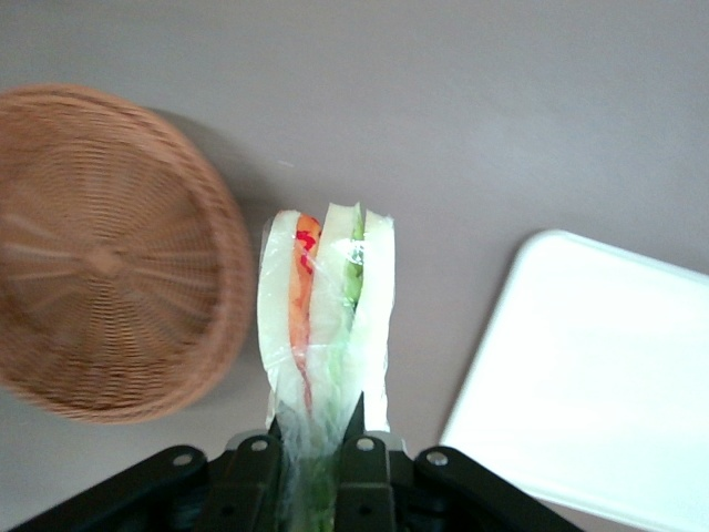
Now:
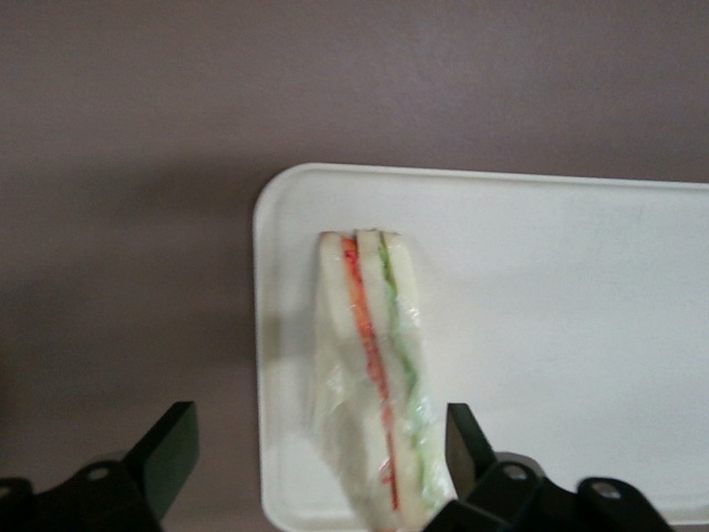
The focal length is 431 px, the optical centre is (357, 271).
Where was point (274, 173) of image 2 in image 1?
[536, 229]
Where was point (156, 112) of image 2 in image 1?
[484, 177]
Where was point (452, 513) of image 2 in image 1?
on the gripper
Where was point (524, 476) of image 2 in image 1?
on the gripper
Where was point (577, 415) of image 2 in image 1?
[675, 443]
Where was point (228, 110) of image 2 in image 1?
[525, 186]
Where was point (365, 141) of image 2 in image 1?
[598, 225]
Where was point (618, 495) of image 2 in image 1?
on the gripper
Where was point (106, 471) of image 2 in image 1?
on the gripper
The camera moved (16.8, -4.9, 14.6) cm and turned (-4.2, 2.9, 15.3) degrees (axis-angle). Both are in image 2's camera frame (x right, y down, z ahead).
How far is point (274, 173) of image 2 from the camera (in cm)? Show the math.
In image 1: (536, 229)
Lens distortion: small
Corrected for the turn = (536, 229) rotated by (4.2, -2.9, -15.3) degrees = (492, 155)
Shift in x = 492 - 274 = 218 px
Pixels from centre = 492 - 357 = 135 px
Depth = (focal length · move right - pixels from centre · move ahead) / shift = (431 · 16.8 - 135 · 14.6) / 218 = (7240.8 - 1971) / 218 = 5269.8 / 218 = 24.2 cm
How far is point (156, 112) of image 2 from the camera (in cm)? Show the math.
In image 1: (484, 177)
Lens distortion: small
Corrected for the turn = (484, 177) rotated by (4.2, -2.9, -15.3) degrees = (430, 117)
Shift in x = 430 - 156 = 274 px
Pixels from centre = 430 - 357 = 73 px
Depth = (focal length · move right - pixels from centre · move ahead) / shift = (431 · 16.8 - 73 · 14.6) / 274 = (7240.8 - 1065.8) / 274 = 6175 / 274 = 22.5 cm
